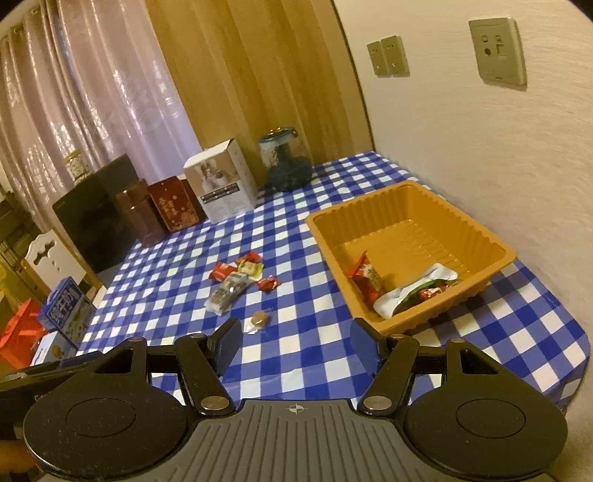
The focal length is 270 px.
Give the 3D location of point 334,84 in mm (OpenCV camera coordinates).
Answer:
(115, -504, 695)

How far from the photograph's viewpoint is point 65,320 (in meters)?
0.77

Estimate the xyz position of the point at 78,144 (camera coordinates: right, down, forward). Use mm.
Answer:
(-1425, -738, 1300)

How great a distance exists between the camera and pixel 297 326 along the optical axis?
37.4 centimetres

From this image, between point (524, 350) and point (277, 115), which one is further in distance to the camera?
point (277, 115)

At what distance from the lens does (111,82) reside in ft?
3.85

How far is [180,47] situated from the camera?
56.8 cm

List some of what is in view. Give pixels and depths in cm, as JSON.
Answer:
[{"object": "red wrapped snack", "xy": [365, 278], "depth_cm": 33.5}, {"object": "orange tray", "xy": [471, 237], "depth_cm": 32.7}, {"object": "white-edged foil packet", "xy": [415, 293], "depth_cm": 31.4}]

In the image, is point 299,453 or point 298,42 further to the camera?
point 298,42

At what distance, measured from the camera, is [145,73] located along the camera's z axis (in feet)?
3.96

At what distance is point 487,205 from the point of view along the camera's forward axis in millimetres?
368

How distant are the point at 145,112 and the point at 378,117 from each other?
1403mm

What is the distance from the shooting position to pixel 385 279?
0.39m

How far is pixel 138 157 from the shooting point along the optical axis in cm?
149.6

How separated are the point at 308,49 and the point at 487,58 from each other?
1.868ft

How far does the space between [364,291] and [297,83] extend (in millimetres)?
643

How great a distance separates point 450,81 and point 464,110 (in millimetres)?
55

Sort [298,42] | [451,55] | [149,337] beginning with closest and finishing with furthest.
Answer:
[451,55] → [149,337] → [298,42]
